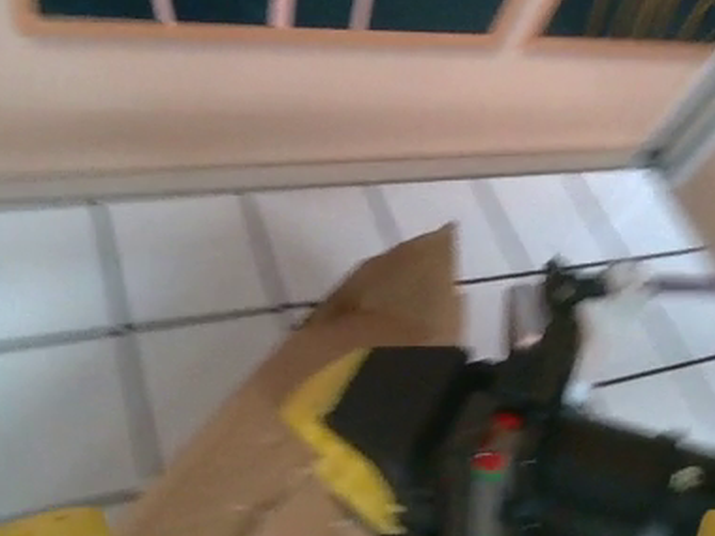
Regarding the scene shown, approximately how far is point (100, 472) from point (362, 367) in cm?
20.9

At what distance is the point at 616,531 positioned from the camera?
0.682 ft

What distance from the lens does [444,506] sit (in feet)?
0.718

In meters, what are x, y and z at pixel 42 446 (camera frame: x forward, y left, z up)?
(0.399, 0.166, -0.095)

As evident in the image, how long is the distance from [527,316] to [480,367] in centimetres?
5.1

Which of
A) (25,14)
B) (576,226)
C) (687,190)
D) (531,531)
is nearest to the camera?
(531,531)

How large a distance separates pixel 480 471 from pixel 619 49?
0.508 metres

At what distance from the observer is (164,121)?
0.512 meters

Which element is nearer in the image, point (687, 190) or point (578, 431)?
point (578, 431)

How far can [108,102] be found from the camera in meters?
0.484

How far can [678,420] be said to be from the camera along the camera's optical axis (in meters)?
0.534

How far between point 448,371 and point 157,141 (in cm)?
34.4

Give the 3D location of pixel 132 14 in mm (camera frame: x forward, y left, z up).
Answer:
(438, 130, 147)

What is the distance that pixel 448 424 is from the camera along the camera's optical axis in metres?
0.242

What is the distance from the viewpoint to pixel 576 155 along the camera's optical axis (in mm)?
687

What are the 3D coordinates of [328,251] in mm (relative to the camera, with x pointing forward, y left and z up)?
(532, 20, 12)

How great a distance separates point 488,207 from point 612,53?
0.168 metres

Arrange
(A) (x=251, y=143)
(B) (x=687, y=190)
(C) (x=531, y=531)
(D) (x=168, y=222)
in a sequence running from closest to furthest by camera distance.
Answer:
1. (C) (x=531, y=531)
2. (D) (x=168, y=222)
3. (A) (x=251, y=143)
4. (B) (x=687, y=190)

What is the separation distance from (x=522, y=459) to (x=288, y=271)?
327 mm

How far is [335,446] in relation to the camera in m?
0.251

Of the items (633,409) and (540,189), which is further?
(540,189)

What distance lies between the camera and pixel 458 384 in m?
0.249

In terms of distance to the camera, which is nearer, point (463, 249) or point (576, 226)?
point (463, 249)
